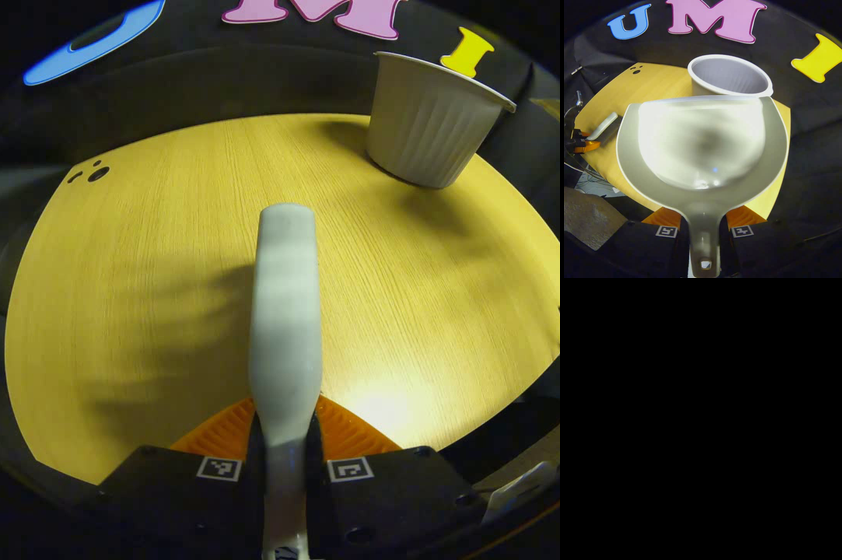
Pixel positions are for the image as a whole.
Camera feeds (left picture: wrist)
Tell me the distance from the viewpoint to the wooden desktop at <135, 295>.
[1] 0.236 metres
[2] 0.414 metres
1
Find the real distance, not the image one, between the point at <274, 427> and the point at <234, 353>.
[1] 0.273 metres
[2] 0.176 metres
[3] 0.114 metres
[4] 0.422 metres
3
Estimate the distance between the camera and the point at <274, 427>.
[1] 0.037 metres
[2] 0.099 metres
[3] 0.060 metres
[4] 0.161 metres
2
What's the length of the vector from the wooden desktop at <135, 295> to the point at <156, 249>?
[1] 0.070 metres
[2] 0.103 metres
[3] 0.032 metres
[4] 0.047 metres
1
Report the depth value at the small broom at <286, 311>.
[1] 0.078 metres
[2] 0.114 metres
2
